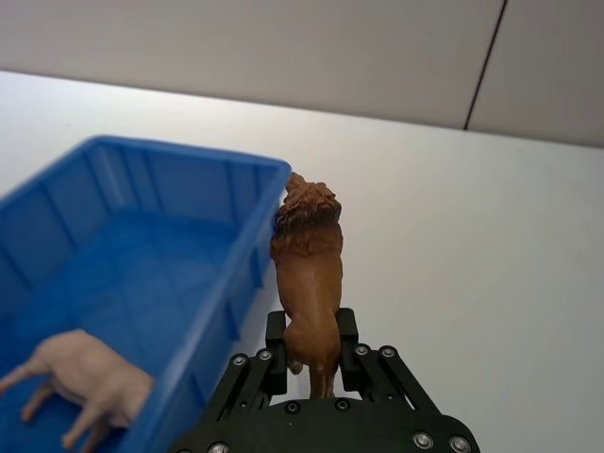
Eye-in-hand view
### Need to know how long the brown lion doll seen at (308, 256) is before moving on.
around 3.1 inches

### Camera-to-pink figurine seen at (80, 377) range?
About 7.5 inches.

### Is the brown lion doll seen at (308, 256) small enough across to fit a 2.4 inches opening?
Yes.

